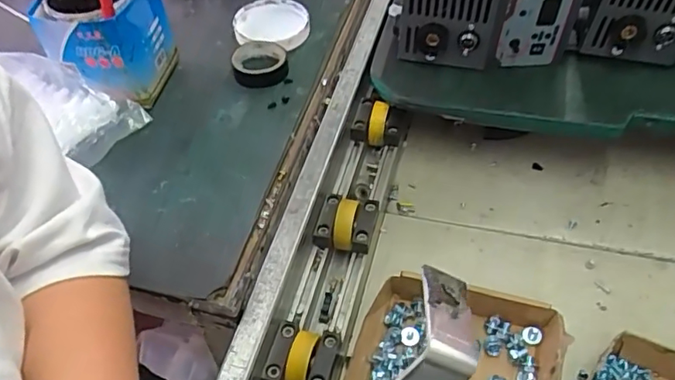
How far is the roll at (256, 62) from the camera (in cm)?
59.4
